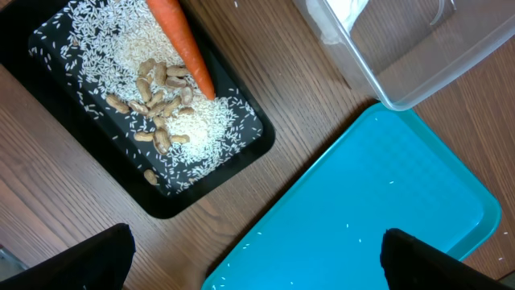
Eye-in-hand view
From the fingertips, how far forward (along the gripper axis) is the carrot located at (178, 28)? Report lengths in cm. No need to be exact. 23
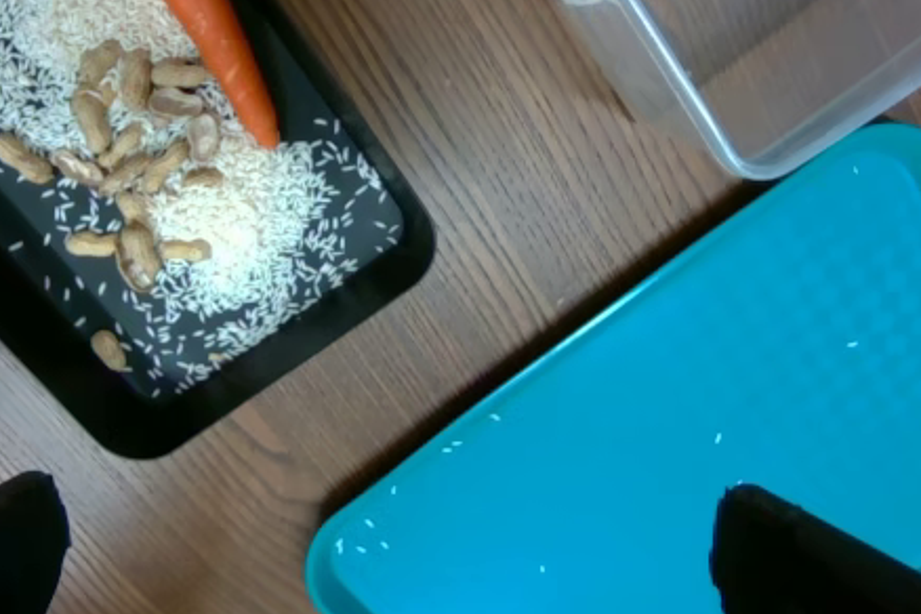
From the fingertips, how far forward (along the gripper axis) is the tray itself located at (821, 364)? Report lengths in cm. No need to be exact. 25
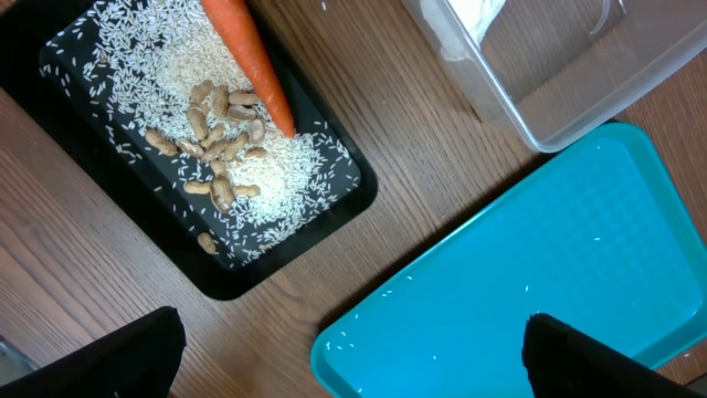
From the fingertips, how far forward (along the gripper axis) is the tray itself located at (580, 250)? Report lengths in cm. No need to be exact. 25
